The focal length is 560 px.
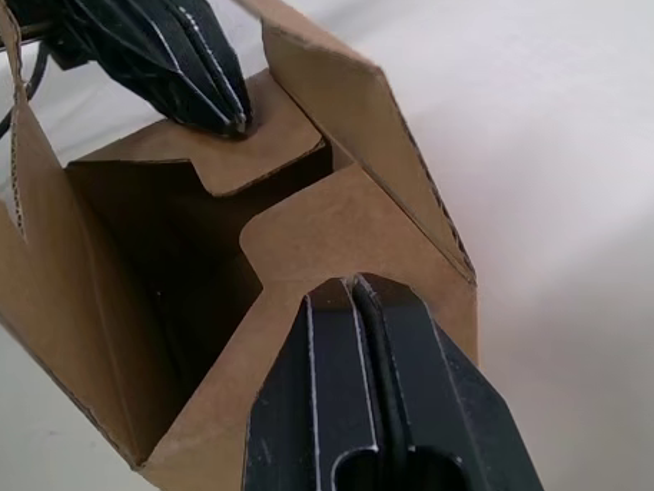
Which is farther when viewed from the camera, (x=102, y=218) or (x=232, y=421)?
(x=102, y=218)

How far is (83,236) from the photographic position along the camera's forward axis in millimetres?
144

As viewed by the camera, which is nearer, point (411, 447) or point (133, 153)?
point (411, 447)

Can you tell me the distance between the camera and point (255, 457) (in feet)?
0.191

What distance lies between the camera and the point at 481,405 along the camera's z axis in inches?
2.57

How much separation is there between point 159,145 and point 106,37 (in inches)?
1.20

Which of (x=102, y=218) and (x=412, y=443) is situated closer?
(x=412, y=443)

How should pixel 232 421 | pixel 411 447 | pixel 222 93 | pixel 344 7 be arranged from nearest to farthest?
pixel 411 447
pixel 232 421
pixel 222 93
pixel 344 7

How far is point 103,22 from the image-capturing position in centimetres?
14.8

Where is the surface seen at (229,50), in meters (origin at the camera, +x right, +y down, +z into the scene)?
(-0.026, -0.051, 0.148)

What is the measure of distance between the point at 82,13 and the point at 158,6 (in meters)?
0.023

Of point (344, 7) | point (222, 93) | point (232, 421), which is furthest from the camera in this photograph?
point (344, 7)

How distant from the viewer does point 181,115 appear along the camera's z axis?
152mm

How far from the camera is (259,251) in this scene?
0.118 metres

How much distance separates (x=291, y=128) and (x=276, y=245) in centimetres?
4.3

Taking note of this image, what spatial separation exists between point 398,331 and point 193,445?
43 mm

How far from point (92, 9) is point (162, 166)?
45 mm

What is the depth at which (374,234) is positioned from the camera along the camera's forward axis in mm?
116

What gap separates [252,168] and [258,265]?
0.118 ft

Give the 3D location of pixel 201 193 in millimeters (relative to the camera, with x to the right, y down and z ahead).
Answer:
(-37, -15, 163)

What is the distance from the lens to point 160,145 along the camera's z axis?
0.156 metres

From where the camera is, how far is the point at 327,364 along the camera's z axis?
68 millimetres

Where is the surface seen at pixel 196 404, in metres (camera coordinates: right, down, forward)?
(-0.023, 0.028, 0.097)
